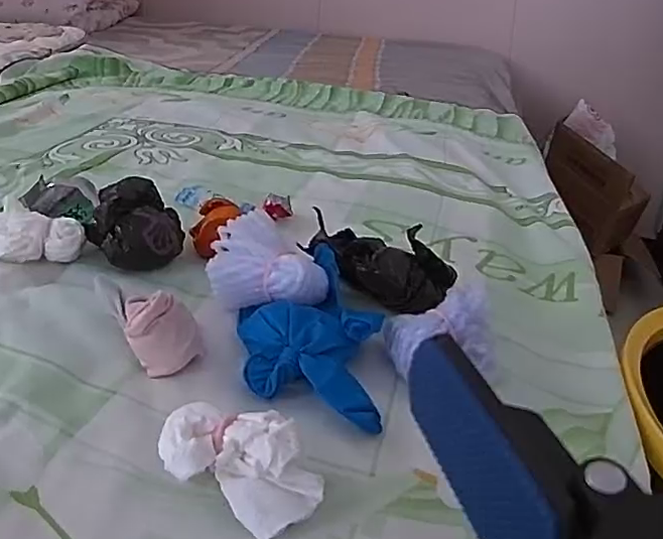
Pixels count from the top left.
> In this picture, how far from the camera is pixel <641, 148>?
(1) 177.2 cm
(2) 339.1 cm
(1)
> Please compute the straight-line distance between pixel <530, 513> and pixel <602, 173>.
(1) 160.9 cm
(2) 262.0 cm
(1)
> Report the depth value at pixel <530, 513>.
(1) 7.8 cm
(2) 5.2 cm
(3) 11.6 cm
(1)
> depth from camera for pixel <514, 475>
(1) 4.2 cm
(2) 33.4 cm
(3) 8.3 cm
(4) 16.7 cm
(3)
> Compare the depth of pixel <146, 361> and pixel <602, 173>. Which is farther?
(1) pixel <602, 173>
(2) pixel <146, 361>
(1)
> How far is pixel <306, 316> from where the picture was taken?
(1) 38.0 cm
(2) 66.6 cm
(1)
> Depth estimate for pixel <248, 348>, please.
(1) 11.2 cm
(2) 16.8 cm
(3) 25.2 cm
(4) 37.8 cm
(4)
